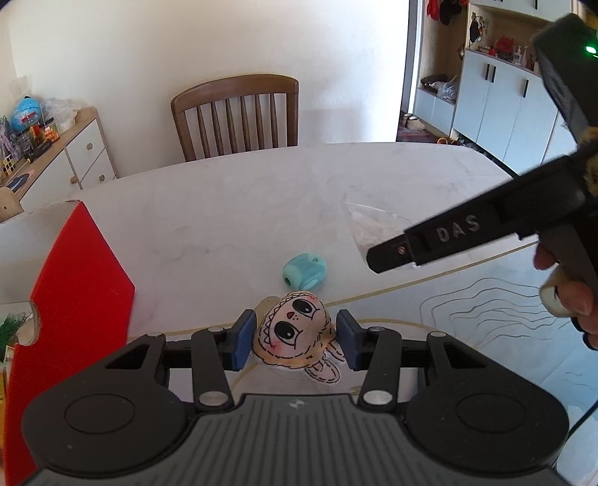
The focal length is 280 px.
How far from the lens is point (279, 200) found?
1.105ft

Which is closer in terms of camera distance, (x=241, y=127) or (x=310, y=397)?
(x=310, y=397)

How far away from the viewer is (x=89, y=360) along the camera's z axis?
14.1 centimetres

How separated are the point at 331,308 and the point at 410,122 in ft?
9.195

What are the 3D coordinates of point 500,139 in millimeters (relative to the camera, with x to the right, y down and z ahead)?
(1593, -857, 1625)

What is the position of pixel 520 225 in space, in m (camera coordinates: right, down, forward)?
(0.080, -0.009, 0.076)

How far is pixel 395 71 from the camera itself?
99.2 centimetres

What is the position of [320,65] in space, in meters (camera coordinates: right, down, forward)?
(0.095, -0.714, 0.922)

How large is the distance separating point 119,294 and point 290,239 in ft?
0.578

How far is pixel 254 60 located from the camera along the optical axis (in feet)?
2.790

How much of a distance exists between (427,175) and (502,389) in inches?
15.29

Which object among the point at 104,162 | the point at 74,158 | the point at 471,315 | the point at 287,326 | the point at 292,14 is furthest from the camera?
the point at 104,162

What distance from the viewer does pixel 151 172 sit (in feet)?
1.336

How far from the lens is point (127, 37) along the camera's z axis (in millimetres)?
632

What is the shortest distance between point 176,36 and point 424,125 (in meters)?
2.513

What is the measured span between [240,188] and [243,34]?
0.804m

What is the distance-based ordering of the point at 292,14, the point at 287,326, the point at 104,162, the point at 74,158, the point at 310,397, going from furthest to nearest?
the point at 104,162 → the point at 292,14 → the point at 74,158 → the point at 287,326 → the point at 310,397

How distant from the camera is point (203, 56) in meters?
0.787

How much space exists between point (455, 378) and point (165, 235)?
0.310 m

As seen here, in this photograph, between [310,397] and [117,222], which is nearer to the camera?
[310,397]

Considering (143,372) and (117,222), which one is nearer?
(143,372)

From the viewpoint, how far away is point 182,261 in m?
0.269

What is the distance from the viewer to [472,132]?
1.901 meters
